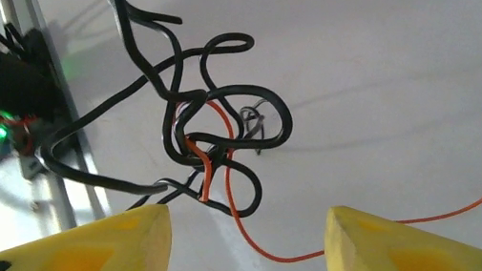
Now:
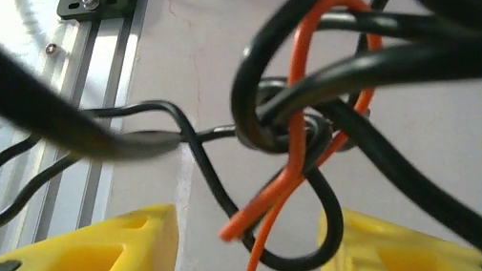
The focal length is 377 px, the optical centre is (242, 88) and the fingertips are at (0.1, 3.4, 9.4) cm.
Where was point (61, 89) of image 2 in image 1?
[59, 227]
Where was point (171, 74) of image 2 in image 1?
[127, 162]
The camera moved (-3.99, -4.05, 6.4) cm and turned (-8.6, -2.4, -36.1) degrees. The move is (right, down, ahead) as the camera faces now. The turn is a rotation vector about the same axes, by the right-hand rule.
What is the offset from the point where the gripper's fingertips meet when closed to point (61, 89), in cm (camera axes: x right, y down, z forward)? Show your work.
In image 1: (59, 227)
Lens distortion: small
Without the rotation = (59, 227) rotated by (8.6, 2.4, 36.1) degrees = (53, 45)
Parallax in y = 45 − 89 = -44 px
Pixels from centre = 45 − 88 = -43 px
Depth = (focal length × move down − pixels from centre × move ahead) ÷ parallax = (377 × (-4.05) − (-43) × 6.4) ÷ (-44) = (-1526.85 − (-275.2)) ÷ (-44) = -1251.65 ÷ (-44) = 28.4 cm
Right of the camera ≈ -13.8 cm
Down from the camera ≈ 0.0 cm
From the fingertips = (right, down, depth) − fingertips = (-13.8, 0.0, 28.4) − (0.1, 3.4, 9.4) = (-13.9, -3.4, 19.0) cm
Between the fingers? no
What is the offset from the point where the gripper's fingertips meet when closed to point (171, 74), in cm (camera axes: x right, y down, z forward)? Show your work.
In image 1: (127, 162)
Lens distortion: small
Without the rotation = (127, 162) rotated by (8.6, 2.4, 36.1) degrees = (140, 32)
Parallax in y = 32 − 74 = -42 px
Pixels from centre = 32 − 88 = -56 px
Depth = (focal length × move down − pixels from centre × move ahead) ÷ parallax = (377 × (-4.05) − (-56) × 6.4) ÷ (-42) = (-1526.85 − (-358.4)) ÷ (-42) = -1168.45 ÷ (-42) = 27.8 cm
Right of the camera = (x − centre x) × depth ÷ focal length = (171 − 242) × 27.8 ÷ 377 = -5.2 cm
Down from the camera = (y − centre y) × depth ÷ focal length = (74 − 88) × 27.8 ÷ 377 = -1.0 cm
From the fingertips = (right, down, depth) − fingertips = (-5.2, -1.0, 27.8) − (0.1, 3.4, 9.4) = (-5.3, -4.4, 18.4) cm
Between the fingers? no
